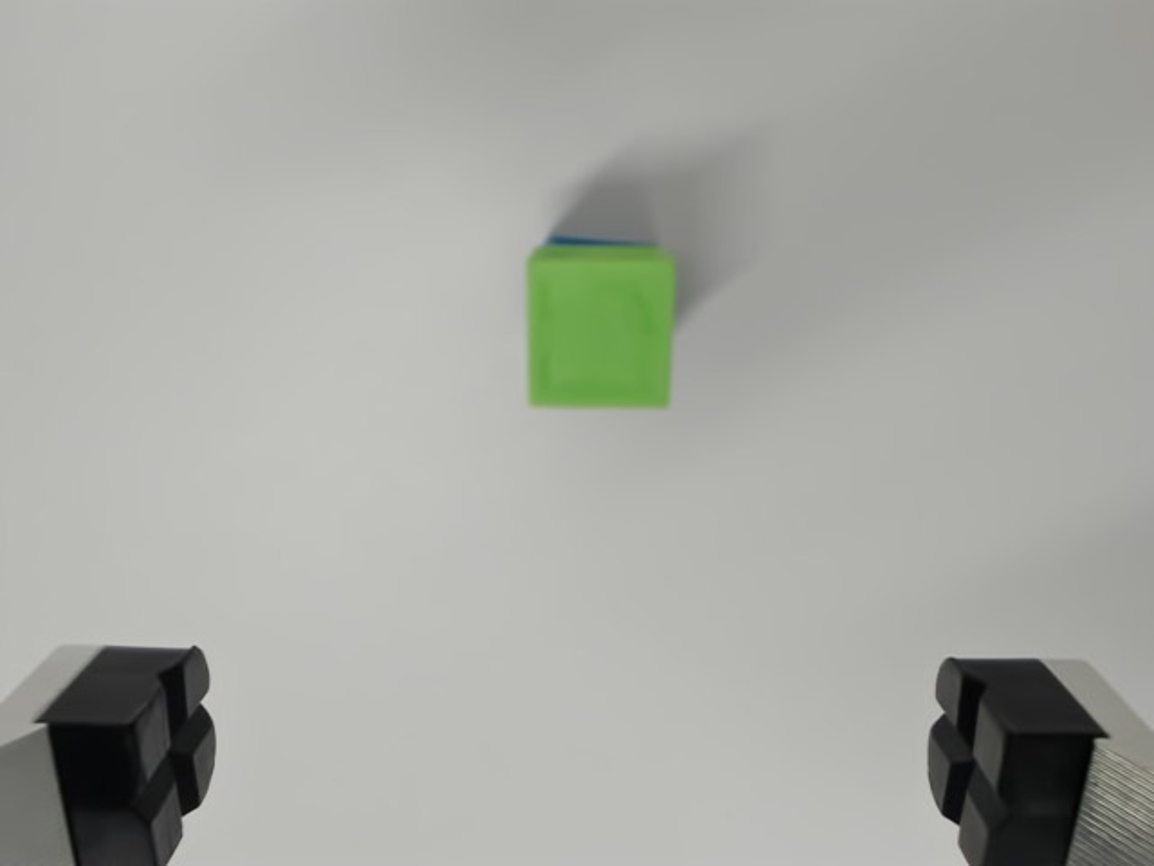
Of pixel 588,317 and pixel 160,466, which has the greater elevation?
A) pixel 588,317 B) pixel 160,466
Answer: A
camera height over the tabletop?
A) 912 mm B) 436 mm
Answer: B
